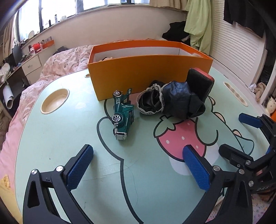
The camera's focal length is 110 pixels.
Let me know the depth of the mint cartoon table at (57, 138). Depth: 4.6 in.
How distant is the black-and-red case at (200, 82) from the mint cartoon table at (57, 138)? It's about 8.2 in.
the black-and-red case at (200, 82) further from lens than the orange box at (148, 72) No
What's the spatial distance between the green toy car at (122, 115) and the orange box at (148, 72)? 3.1 in or so.
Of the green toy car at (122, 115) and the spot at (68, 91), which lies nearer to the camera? Closer: the green toy car at (122, 115)
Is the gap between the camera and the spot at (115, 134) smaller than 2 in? No
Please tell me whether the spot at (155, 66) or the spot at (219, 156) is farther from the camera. Looks like the spot at (155, 66).
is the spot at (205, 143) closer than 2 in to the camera No
